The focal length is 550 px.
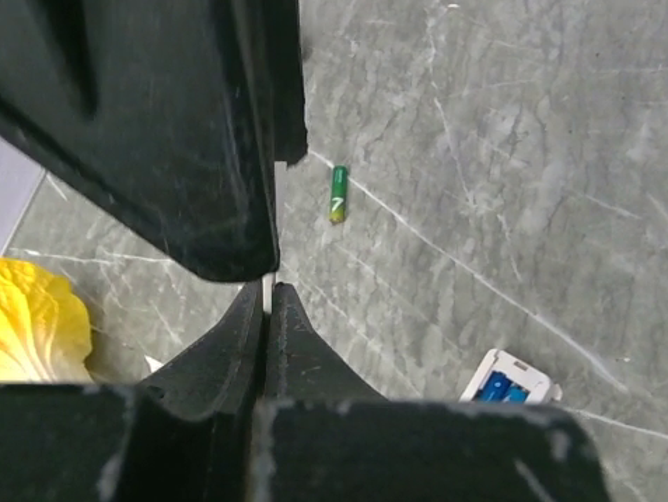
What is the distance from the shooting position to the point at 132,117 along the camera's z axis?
0.233 ft

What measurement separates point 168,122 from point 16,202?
2.173 ft

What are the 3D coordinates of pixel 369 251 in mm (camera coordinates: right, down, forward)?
(24, 0, 382)

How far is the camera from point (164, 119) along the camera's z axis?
0.071 metres

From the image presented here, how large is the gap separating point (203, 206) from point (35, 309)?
0.415 m

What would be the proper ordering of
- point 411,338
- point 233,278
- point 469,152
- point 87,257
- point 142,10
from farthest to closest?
1. point 87,257
2. point 469,152
3. point 411,338
4. point 233,278
5. point 142,10

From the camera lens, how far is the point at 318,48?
0.475 metres

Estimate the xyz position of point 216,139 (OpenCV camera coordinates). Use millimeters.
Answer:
(-16, -15, 72)

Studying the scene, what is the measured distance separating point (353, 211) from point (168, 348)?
7.29 inches

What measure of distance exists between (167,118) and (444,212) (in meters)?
0.310

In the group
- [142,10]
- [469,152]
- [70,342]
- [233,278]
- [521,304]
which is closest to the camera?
[142,10]

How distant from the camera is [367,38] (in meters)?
0.452

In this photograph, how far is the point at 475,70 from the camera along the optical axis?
0.392 m

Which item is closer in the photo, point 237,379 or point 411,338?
point 237,379

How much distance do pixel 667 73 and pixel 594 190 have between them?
0.271 ft

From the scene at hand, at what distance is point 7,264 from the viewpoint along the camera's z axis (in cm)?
44.5

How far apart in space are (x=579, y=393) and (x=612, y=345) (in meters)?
0.030

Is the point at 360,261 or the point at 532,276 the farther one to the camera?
the point at 360,261

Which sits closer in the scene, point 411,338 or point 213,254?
point 213,254

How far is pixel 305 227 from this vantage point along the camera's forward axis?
414 millimetres

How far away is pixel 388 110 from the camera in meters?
0.416

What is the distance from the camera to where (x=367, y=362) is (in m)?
0.355

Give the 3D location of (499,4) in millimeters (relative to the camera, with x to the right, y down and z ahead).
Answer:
(121, -181, 403)
